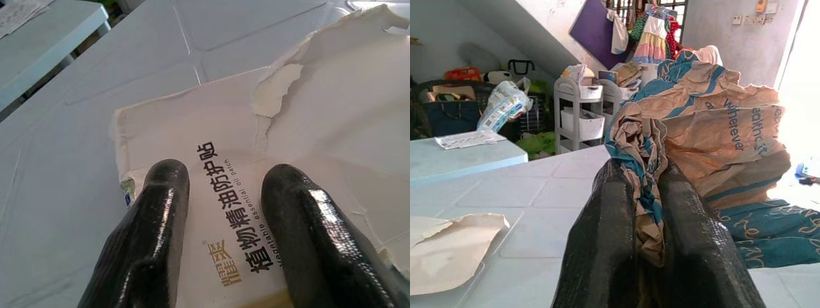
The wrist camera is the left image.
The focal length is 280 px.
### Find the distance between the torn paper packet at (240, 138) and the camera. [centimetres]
13.0 cm, roughly.

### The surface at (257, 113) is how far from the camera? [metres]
It's about 0.131 m away.

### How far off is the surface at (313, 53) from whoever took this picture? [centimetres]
13.0 cm.

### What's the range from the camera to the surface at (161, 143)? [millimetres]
That's 140 mm.

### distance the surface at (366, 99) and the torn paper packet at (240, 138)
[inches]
Close to 2.3 in.

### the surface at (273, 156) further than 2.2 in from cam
yes

